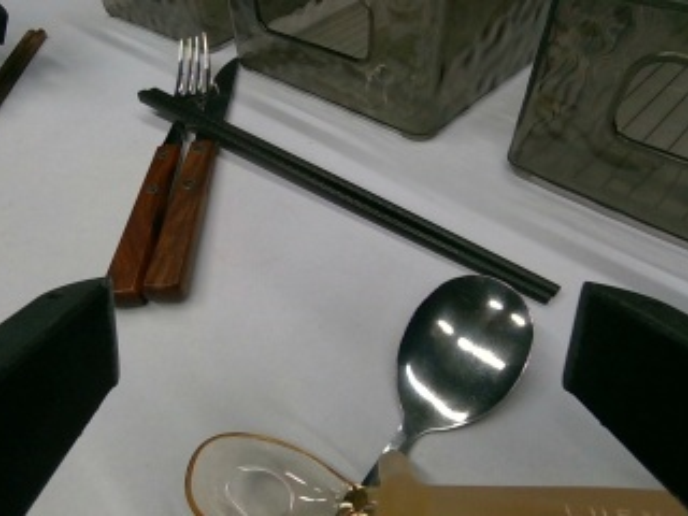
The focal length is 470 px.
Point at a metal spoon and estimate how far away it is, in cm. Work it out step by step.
Location: (467, 338)
Edges: (454, 427), (474, 275)
Apparent span = sqrt((474 - 454)^2 + (427 - 275)^2) = 153 px
Physical span: about 4.7 cm
Depth = focal length * physical span / apparent span = 470 * 4.7 / 153 = 14.4 cm
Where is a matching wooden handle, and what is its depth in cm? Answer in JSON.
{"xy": [130, 265], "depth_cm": 18.2}
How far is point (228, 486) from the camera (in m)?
0.133
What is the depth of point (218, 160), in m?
0.240
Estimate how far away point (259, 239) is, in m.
0.199
